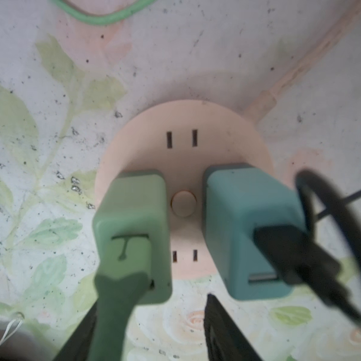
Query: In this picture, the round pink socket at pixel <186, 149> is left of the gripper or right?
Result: Easy: right.
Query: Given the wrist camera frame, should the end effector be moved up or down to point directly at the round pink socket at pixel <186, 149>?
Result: Camera frame says up.
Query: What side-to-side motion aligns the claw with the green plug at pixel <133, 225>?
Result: Around 0.7 cm to the left.
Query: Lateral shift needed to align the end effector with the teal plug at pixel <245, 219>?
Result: Probably 2.9 cm to the right.
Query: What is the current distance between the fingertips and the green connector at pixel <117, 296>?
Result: roughly 5.5 cm
